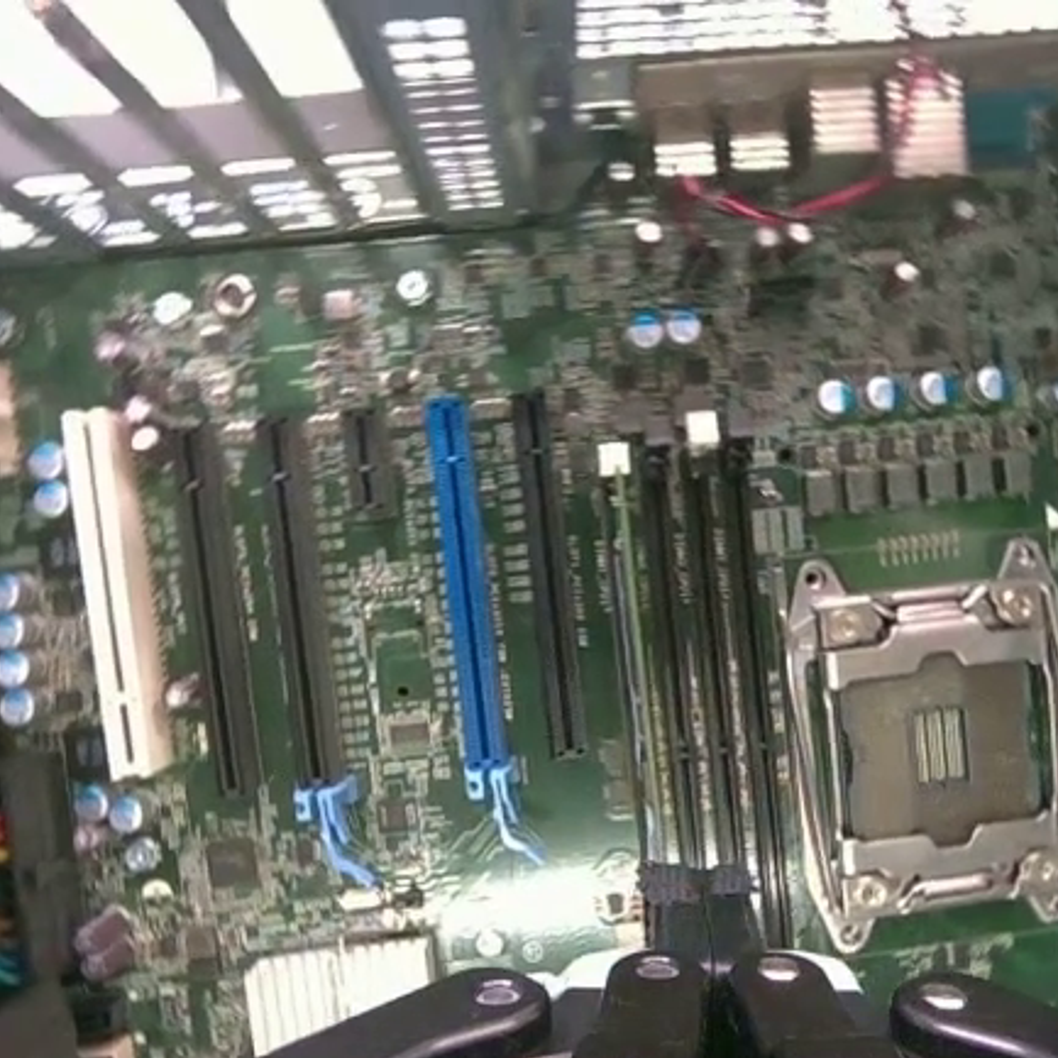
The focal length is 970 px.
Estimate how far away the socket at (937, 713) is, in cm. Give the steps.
Physical size ≈ 8.6 cm
Edges: (918, 582), (965, 906)
Size in pixels = √((965 − 918)² + (906 − 582)²) = 327 px
Depth = focal length × physical size / size in pixels = 970 × 8.6 / 327 = 25.5 cm
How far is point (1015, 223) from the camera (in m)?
0.251
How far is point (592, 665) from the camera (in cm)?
24.6
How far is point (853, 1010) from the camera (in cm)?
10.7
